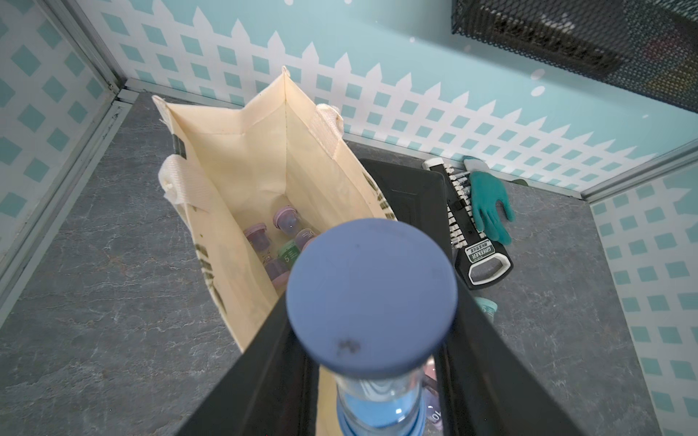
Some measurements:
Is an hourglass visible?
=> Yes.
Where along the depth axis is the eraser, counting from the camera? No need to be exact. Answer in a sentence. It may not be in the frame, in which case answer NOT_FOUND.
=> NOT_FOUND
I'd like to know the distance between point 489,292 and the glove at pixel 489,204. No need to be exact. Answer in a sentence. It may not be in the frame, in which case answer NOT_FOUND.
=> Point 489,292 and the glove at pixel 489,204 are 18 centimeters apart.
